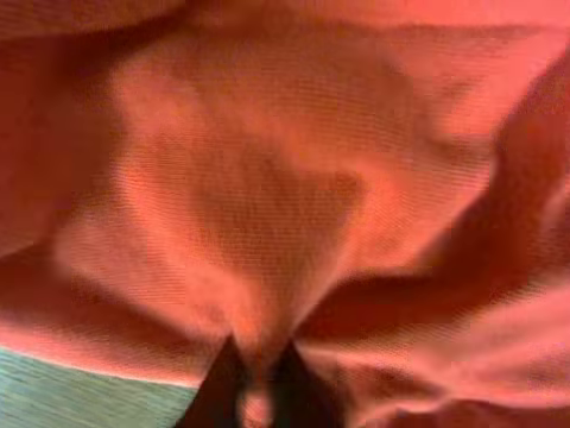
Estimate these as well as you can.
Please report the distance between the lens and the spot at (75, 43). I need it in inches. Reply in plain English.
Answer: Measured from the camera, the spot at (75, 43) is 2.9 inches away.
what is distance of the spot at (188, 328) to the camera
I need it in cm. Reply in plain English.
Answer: The distance between the lens and the spot at (188, 328) is 9.7 centimeters.
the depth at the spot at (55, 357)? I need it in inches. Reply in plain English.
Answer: Relative to the camera, the spot at (55, 357) sits at a depth of 3.8 inches.
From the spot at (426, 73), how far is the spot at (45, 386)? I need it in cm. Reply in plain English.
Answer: Measured in 3D, the distance from the spot at (426, 73) to the spot at (45, 386) is 12.5 centimeters.
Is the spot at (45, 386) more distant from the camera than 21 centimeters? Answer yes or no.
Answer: No.
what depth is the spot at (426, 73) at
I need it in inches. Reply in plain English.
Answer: The camera is separated from the spot at (426, 73) by 3.3 inches.
